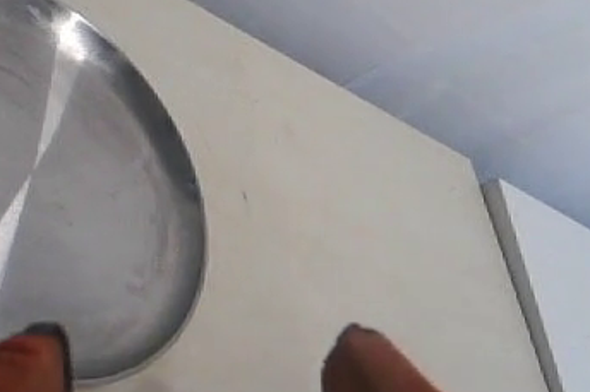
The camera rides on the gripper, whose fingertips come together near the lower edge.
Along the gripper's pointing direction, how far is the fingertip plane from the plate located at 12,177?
34.0 cm.
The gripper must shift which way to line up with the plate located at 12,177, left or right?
Left.
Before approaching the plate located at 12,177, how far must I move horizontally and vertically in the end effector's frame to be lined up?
Left: 10.6 cm, down: 10.3 cm.
